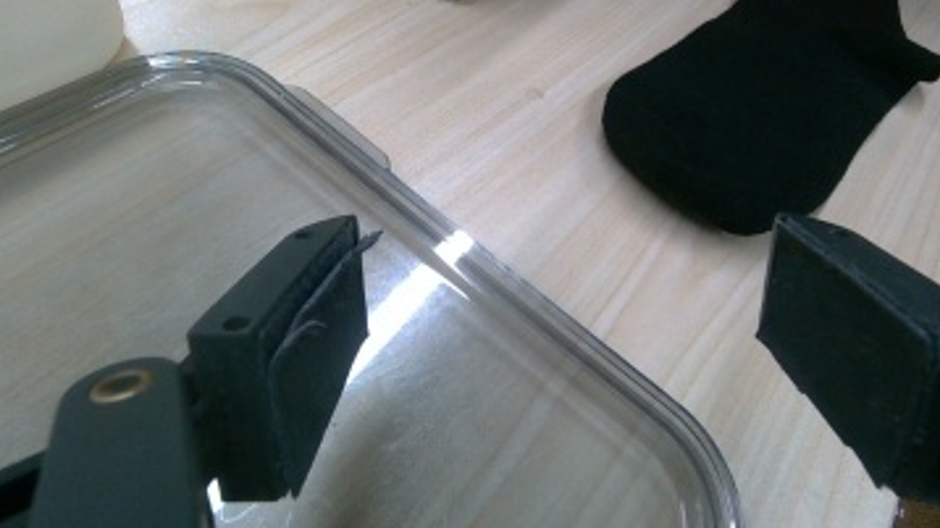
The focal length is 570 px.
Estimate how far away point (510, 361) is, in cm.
14.4
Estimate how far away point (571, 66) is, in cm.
21.4
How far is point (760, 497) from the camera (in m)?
0.138
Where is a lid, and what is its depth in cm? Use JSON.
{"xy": [135, 182], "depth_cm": 14.9}
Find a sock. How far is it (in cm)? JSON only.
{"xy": [739, 119], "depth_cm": 20.9}
